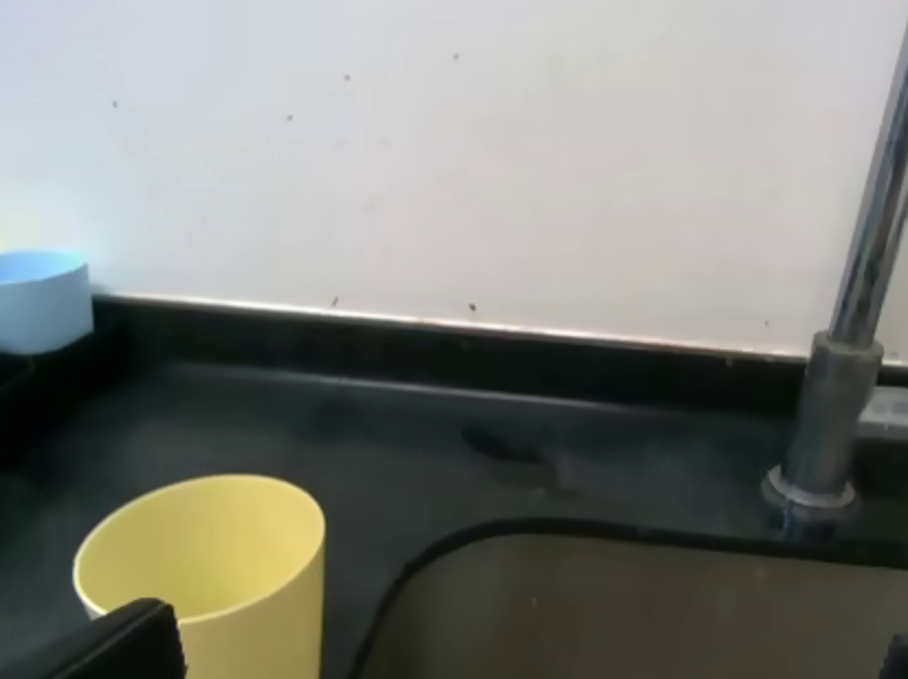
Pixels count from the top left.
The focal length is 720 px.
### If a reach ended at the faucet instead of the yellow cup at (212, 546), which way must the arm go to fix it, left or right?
Left

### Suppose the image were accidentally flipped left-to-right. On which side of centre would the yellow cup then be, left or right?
Right

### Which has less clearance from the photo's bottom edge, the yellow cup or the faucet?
The yellow cup

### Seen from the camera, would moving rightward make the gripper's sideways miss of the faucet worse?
No

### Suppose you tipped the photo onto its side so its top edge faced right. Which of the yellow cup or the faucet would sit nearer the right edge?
The faucet

